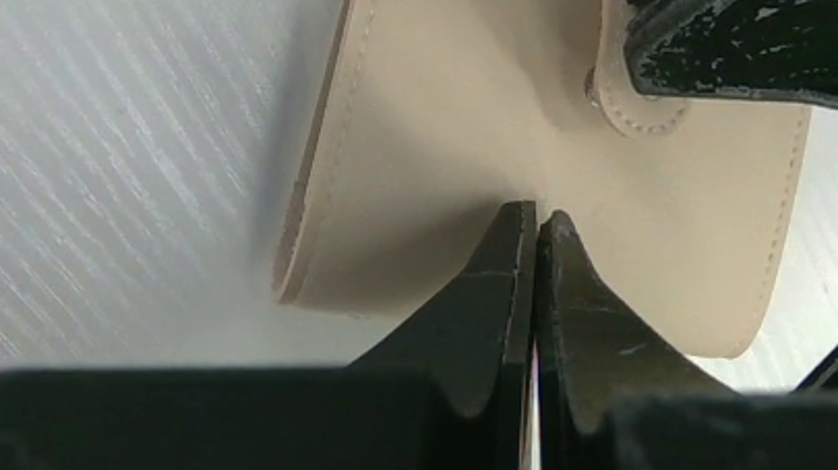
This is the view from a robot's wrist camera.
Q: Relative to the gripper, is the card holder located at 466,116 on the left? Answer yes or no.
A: Yes
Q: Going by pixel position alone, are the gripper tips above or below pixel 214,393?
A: Above
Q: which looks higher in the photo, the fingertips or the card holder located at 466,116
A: The card holder located at 466,116
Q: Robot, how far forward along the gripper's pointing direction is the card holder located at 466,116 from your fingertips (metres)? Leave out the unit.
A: 0.012
